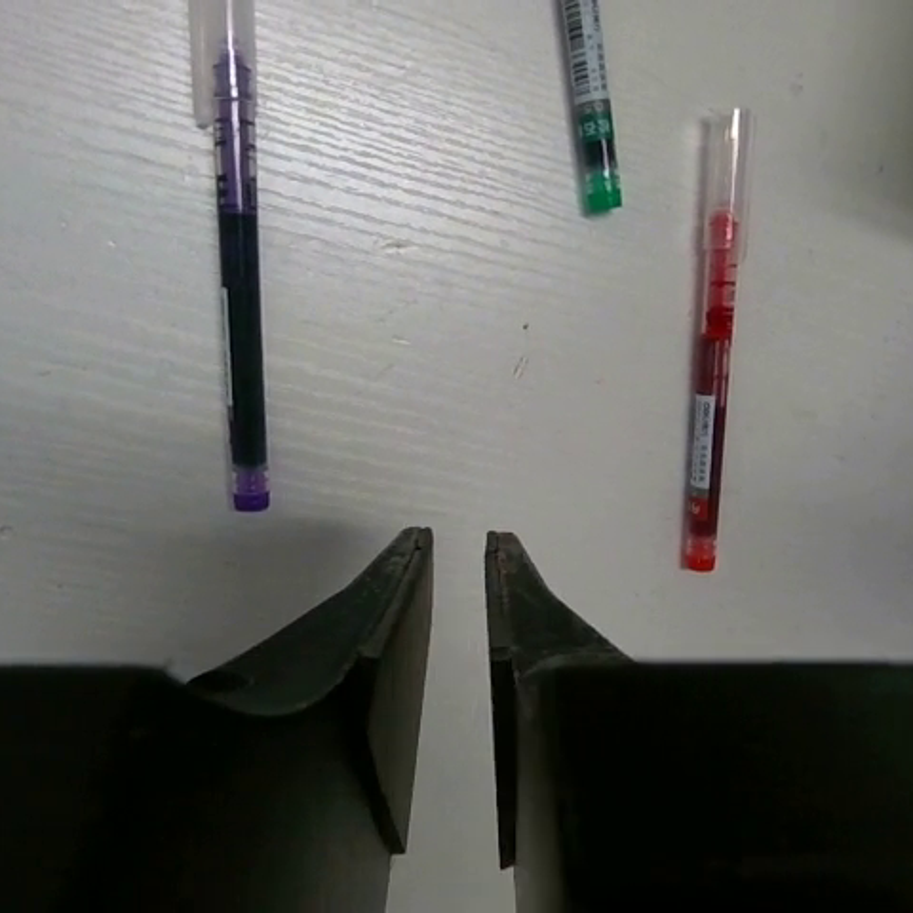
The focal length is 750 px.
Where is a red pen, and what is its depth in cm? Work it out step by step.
Location: (710, 362)
Edge pixels: (703, 572), (725, 114)
Size in pixels = √((725 - 703)² + (572 - 114)²) = 459 px
Actual size ≈ 14.1 cm
Distance = focal length · actual size / size in pixels = 750 · 14.1 / 459 = 23.0 cm
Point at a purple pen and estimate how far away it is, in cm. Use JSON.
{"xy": [236, 288], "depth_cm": 18.6}
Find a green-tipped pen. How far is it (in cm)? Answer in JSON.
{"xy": [588, 107], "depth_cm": 20.2}
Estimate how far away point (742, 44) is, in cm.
21.9
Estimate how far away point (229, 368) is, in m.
0.191
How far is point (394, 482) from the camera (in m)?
0.215
